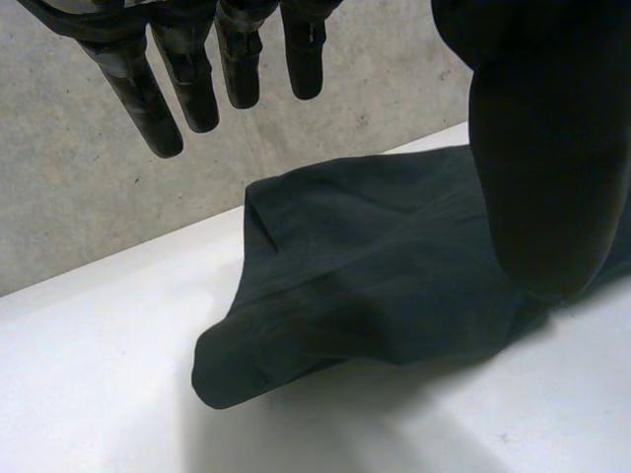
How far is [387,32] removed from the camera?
723mm

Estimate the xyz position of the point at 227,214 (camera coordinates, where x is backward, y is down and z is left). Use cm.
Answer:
(-67.0, -4.4, 15.4)

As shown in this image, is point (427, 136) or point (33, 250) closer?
point (33, 250)

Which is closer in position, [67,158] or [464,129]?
[67,158]

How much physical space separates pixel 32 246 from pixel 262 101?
0.434 m

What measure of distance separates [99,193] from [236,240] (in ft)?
0.868

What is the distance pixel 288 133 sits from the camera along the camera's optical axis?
0.700 meters

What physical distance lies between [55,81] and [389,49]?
1.846ft

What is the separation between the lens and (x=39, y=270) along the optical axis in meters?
0.604

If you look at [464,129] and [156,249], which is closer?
[156,249]

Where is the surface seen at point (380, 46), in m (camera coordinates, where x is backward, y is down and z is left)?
(-0.725, -0.364, -0.120)

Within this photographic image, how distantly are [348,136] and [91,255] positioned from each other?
1.635ft

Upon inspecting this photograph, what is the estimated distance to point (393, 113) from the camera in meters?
0.768

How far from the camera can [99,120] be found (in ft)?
1.925

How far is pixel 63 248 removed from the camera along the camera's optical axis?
610 mm

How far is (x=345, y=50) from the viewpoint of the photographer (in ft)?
2.303

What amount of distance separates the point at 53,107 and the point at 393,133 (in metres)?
0.583

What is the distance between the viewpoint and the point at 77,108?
0.573m

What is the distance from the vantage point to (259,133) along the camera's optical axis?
26.83 inches

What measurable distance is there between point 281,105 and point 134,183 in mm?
282

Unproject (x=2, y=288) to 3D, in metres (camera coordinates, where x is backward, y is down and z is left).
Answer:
(-0.592, 0.075, 0.485)
